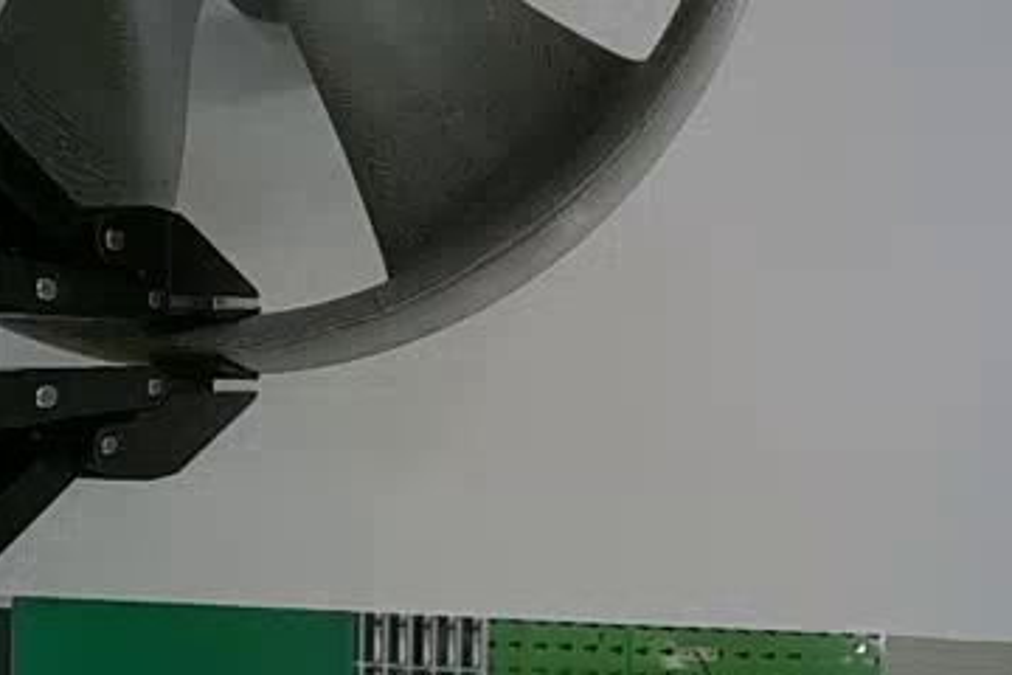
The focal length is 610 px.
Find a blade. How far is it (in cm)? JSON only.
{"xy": [465, 91], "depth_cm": 15.6}
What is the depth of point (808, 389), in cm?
29.9
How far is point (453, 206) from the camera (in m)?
0.157
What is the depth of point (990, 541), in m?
0.298
